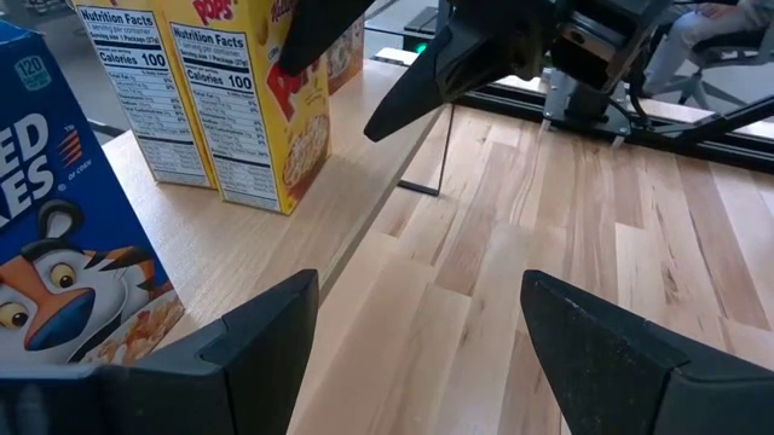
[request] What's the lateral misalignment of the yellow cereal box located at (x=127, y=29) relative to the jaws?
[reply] Roughly 128 millimeters to the left.
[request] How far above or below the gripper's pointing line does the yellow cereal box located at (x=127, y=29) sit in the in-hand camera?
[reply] Nudge it 77 millimeters up.
